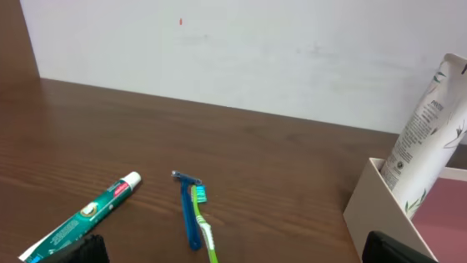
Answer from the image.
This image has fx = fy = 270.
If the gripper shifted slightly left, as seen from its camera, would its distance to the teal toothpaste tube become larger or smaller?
smaller
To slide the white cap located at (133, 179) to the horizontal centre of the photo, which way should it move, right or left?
right
